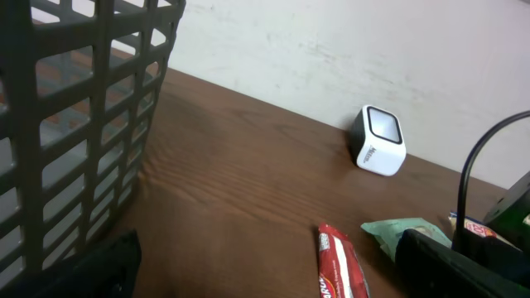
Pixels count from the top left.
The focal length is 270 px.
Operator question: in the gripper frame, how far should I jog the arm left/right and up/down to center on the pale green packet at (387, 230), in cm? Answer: right: 16.1, down: 18.3
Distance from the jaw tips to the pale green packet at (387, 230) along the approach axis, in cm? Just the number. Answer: 20.3
